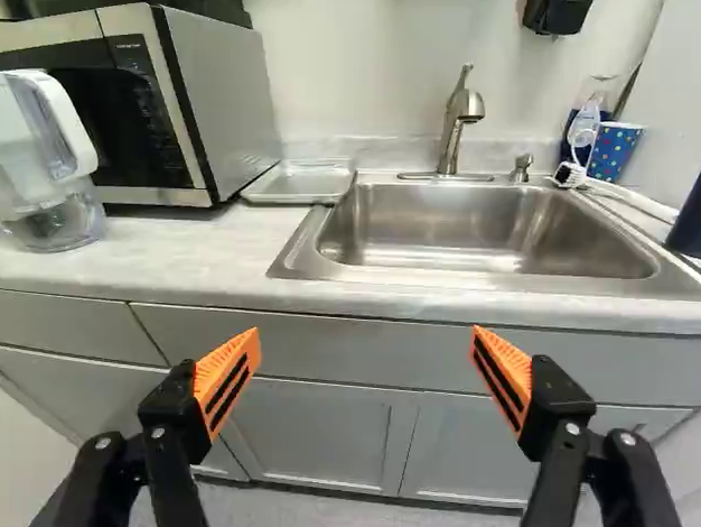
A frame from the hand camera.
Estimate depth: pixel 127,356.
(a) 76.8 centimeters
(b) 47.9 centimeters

(b)

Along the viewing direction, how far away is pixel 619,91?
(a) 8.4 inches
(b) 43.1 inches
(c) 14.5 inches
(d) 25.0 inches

(d)

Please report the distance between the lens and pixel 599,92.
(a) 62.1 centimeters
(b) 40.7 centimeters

(a)

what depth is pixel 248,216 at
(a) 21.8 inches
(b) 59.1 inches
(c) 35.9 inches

(a)

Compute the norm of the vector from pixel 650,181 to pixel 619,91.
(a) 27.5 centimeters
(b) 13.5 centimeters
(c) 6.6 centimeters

(a)

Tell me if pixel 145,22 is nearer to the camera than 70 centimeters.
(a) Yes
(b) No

(a)

